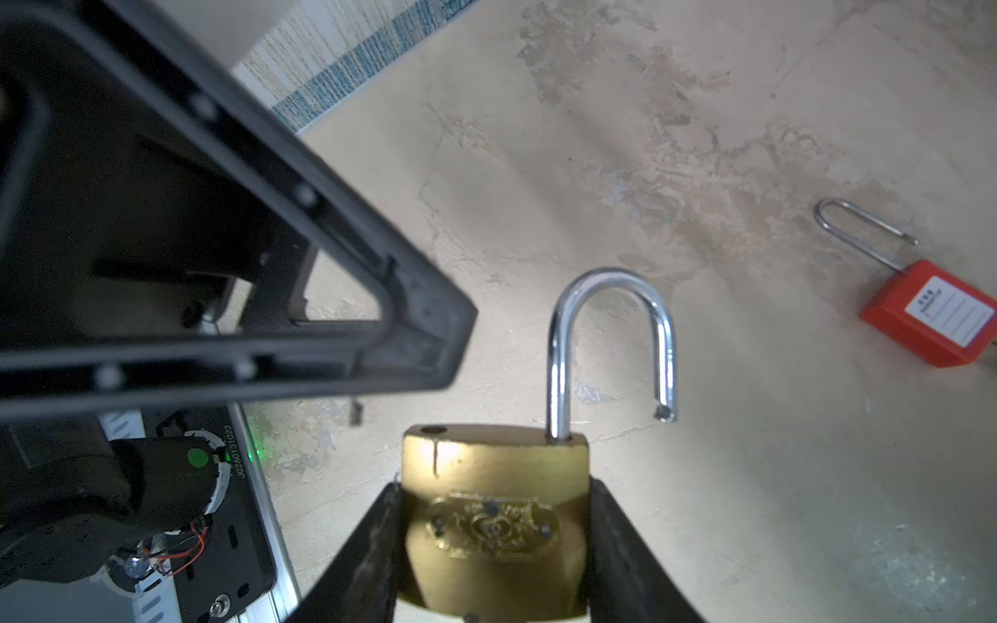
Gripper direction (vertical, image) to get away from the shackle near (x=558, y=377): down.
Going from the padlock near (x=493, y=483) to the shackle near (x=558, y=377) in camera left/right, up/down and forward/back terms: 1.8 centimeters to the right, 2.0 centimeters up and 1.5 centimeters forward.
